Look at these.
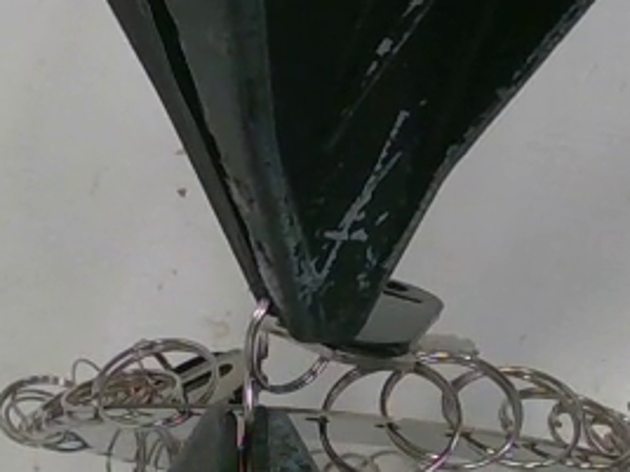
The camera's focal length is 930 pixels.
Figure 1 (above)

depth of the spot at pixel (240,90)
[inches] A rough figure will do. Measured from the camera, the spot at pixel (240,90) is 4 inches away.
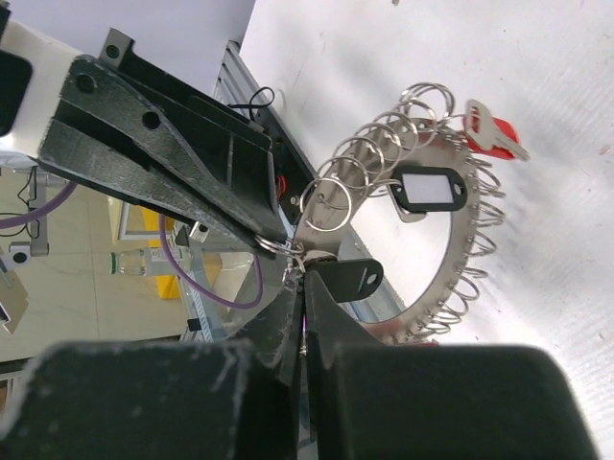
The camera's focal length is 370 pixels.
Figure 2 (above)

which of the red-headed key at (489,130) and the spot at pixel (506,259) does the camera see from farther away Of the two, the red-headed key at (489,130) and the spot at pixel (506,259), the farther is the spot at pixel (506,259).
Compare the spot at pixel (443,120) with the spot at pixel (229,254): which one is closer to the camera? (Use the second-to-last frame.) For the spot at pixel (443,120) versus the spot at pixel (229,254), closer to the camera is the spot at pixel (443,120).
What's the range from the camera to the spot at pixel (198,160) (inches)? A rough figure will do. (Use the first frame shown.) Measured from the camera, the spot at pixel (198,160) is 5 inches away.
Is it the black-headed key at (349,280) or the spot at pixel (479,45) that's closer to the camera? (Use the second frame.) Measured from the camera, the closer of the black-headed key at (349,280) and the spot at pixel (479,45) is the black-headed key at (349,280).
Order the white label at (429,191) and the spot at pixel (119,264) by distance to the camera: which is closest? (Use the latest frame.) Looking at the white label at (429,191) and the spot at pixel (119,264), the camera sits closer to the white label at (429,191).
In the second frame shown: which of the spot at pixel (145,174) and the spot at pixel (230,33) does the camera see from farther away Between the spot at pixel (145,174) and the spot at pixel (230,33), the greater distance from the camera belongs to the spot at pixel (230,33).
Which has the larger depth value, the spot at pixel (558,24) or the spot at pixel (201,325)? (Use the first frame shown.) Given the spot at pixel (558,24) and the spot at pixel (201,325), the farther one from the lens is the spot at pixel (201,325).
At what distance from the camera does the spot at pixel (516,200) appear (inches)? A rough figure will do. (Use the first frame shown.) Measured from the camera, the spot at pixel (516,200) is 12 inches away.
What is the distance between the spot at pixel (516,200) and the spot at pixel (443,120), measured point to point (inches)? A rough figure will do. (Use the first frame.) The distance of the spot at pixel (516,200) from the spot at pixel (443,120) is about 7 inches.
